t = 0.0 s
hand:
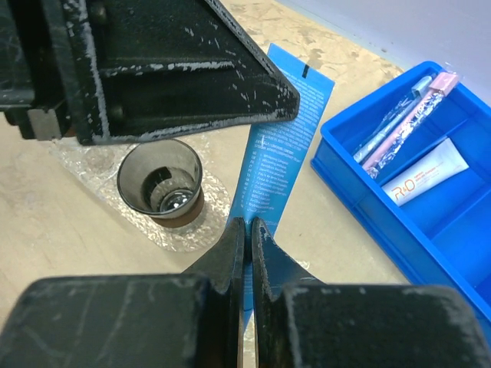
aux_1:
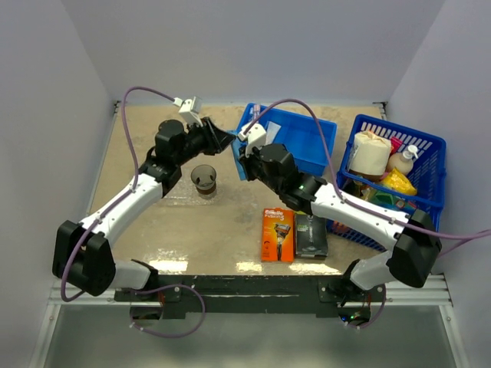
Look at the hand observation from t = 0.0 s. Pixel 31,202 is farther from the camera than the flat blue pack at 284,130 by 25.3 centimetres.
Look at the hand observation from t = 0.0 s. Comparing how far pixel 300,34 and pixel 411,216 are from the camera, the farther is pixel 300,34.
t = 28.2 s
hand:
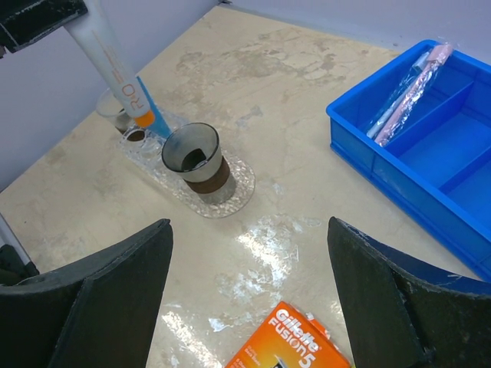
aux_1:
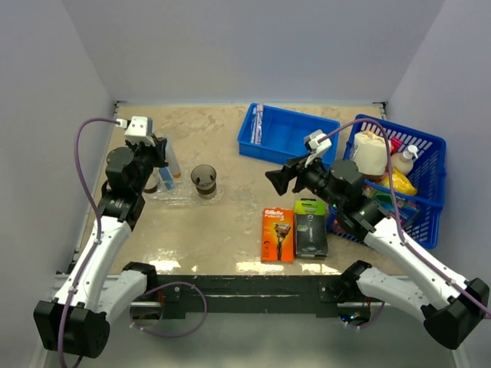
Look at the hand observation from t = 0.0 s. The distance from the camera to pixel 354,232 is 39.0 centimetres.
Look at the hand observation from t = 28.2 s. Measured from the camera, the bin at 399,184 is 37.1 centimetres away.
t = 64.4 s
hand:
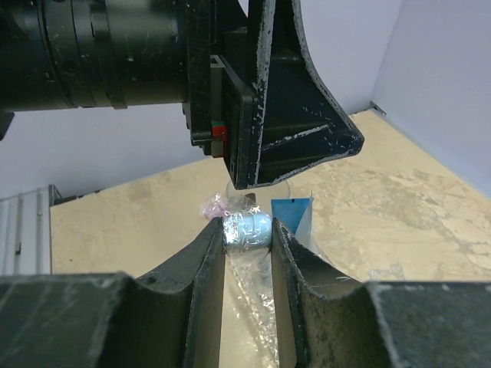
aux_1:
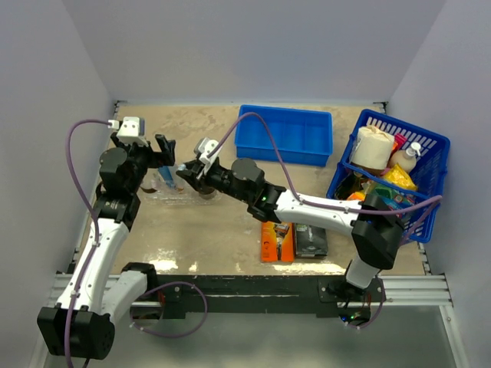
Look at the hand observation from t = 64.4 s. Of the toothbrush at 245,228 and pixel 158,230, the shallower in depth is the toothbrush at 245,228.
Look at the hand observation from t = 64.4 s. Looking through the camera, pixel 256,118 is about 12.7 centimetres away.
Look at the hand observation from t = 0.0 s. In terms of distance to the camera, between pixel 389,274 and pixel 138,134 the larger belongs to pixel 389,274.
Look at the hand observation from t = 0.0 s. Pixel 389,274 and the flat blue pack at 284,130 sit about 30.6 centimetres from each other.
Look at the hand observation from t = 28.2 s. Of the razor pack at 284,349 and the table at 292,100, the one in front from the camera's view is the razor pack.
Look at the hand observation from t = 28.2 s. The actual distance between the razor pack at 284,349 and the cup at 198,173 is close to 23.3 centimetres.
